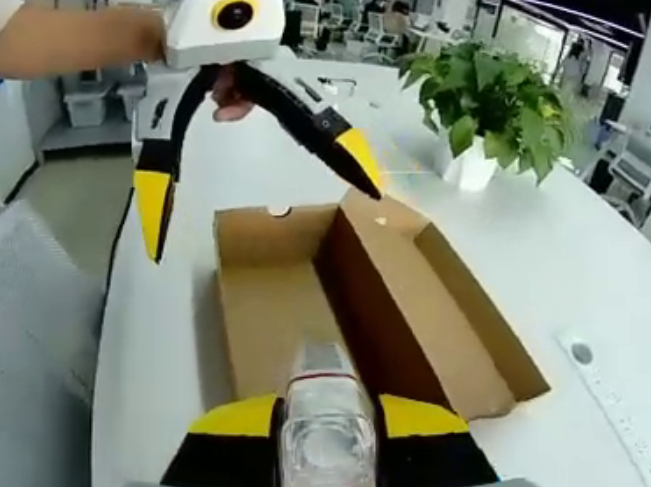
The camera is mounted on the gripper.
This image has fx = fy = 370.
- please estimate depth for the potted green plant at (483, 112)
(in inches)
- ~23.4 in
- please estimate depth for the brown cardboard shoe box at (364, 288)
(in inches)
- ~15.3 in
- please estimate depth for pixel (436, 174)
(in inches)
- ~30.4 in
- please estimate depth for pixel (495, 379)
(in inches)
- ~14.2 in
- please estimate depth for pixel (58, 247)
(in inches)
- ~13.0 in
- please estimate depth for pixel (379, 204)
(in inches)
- ~18.9 in
